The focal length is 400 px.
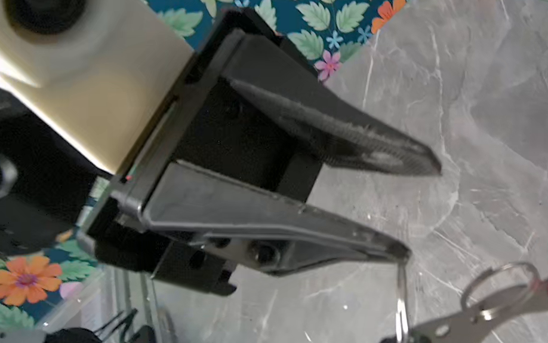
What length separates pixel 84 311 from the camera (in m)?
0.814

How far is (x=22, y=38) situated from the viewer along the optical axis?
10.7 cm

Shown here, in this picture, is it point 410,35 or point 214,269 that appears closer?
point 214,269

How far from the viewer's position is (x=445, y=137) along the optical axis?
50.0cm

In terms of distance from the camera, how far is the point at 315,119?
14.5cm

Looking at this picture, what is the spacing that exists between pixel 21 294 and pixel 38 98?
32.77 inches

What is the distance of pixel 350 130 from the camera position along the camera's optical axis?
0.140 meters

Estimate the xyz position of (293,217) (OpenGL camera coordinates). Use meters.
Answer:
(0.008, -0.014, -0.139)

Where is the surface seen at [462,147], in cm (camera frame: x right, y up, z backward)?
(23.9, 2.7, -47.2)

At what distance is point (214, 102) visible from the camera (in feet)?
0.507

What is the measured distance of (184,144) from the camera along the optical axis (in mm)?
151

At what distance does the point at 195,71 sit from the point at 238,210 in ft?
0.174

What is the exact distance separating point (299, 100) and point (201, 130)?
3.6cm

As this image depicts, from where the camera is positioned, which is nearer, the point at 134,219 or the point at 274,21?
the point at 134,219

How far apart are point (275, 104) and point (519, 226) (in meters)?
0.345

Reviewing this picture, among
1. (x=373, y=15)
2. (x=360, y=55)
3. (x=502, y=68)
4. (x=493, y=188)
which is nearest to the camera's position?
(x=493, y=188)

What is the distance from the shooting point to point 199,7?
2.323 ft

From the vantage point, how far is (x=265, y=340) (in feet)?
1.715

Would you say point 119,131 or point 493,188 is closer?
point 119,131

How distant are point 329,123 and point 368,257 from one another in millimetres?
46

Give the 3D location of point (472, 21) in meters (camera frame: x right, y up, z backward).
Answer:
(0.321, 0.230, -0.587)

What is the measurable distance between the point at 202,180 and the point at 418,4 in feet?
2.298

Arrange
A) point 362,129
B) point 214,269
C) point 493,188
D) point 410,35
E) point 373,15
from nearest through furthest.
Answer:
point 362,129, point 214,269, point 493,188, point 410,35, point 373,15
